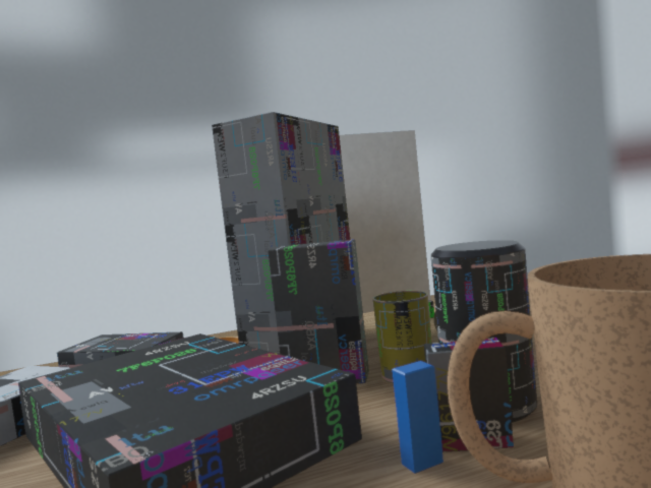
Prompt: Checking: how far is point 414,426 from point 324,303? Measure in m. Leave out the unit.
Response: 0.175

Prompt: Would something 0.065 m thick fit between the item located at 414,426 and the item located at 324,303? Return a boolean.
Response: True

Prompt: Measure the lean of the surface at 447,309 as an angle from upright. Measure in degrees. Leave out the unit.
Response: 0

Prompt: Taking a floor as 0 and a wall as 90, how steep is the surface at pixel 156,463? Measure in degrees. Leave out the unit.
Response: 89

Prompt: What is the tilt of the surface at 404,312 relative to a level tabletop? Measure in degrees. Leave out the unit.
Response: 90

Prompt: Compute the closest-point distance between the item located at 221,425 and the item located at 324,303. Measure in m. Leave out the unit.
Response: 0.030

